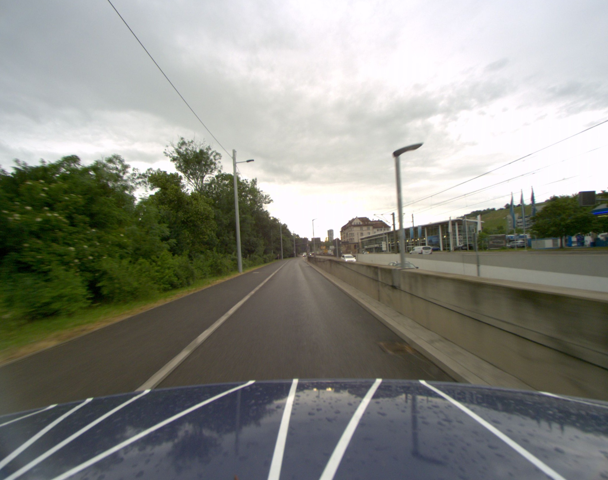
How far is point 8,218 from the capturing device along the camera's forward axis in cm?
769

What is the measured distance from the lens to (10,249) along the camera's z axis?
718cm

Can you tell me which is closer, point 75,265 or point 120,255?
point 75,265

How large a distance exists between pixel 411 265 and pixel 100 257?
24.8 meters

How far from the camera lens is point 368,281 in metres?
7.62

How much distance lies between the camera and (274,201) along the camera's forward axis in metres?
54.9

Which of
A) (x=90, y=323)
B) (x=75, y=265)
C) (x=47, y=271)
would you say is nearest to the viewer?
(x=90, y=323)

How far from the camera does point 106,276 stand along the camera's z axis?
914 centimetres

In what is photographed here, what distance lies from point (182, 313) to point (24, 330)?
4.09m

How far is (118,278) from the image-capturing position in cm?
851

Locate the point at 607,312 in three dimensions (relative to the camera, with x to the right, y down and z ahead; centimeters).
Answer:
(1141, 273, 951)

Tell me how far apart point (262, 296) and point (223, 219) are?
27.7 meters

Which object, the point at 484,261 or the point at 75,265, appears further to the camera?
the point at 484,261

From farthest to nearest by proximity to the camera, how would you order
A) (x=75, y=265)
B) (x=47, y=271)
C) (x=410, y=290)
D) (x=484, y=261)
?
(x=484, y=261)
(x=75, y=265)
(x=47, y=271)
(x=410, y=290)

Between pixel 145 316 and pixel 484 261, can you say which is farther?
pixel 484 261

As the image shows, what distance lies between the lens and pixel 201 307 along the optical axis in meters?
7.72

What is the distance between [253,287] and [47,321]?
24.2 feet

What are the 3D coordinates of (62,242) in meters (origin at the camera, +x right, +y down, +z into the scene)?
(-9.12, 0.09, 9.00)

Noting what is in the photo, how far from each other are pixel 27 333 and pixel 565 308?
18.6 meters

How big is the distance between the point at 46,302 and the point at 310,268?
21455mm

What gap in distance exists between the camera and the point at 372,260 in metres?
38.0

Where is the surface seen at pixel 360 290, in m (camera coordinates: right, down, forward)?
(1.97, 1.77, 8.61)

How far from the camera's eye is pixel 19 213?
825cm
